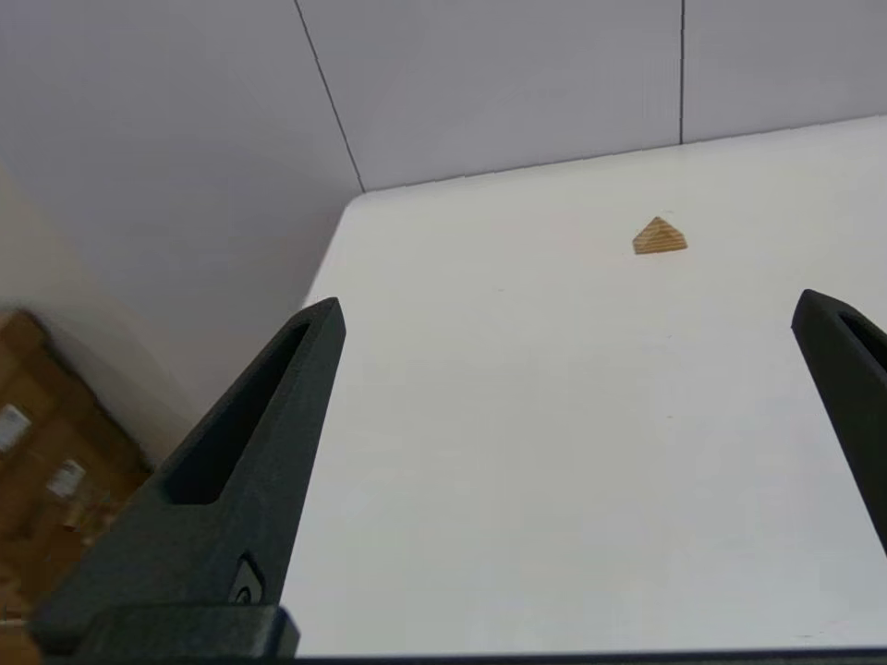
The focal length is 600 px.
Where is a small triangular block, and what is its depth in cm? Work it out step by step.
Position in the image: (657, 238)
Edges: (636, 236), (680, 232)
Apparent size = √((680 − 636)² + (236 − 232)²) = 44 px
Actual size ≈ 4.1 cm
Distance from the camera = focal length × actual size / apparent size = 600 × 4.1 / 44 = 55.9 cm
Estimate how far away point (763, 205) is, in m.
0.585
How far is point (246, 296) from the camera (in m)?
0.848
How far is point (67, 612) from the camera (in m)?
0.060
